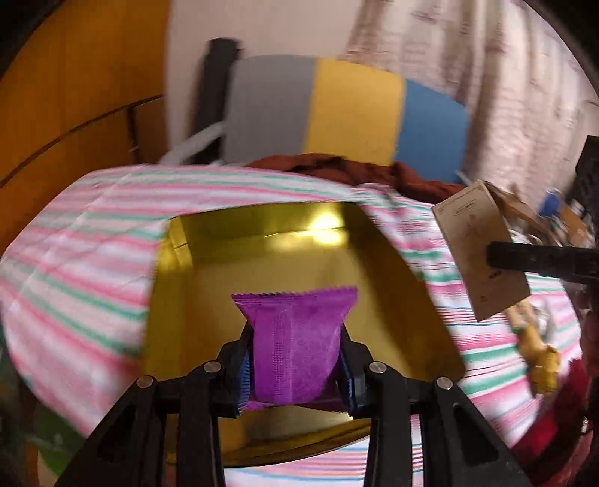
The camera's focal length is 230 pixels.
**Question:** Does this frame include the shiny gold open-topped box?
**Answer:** yes

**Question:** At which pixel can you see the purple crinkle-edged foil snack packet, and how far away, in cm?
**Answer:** column 295, row 344, 8.8 centimetres

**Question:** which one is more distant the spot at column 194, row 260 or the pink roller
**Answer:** pink roller not found

